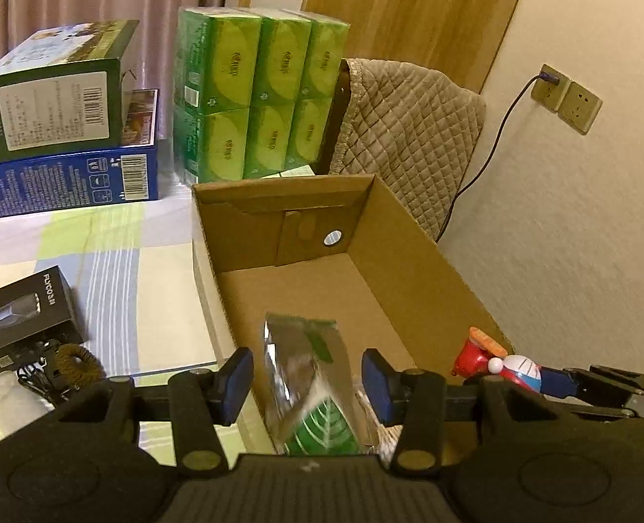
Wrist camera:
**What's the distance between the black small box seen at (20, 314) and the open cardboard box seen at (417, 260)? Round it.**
Somewhere around 0.41 metres.

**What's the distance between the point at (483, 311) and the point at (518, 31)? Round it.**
Somewhere around 0.75 metres.

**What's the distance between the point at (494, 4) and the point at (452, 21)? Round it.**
Somewhere around 0.14 metres.

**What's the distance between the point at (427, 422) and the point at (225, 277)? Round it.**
Somewhere around 0.37 metres.

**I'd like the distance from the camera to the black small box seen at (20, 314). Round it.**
Maybe 0.27 metres.

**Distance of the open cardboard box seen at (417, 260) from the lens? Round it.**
0.37 metres.

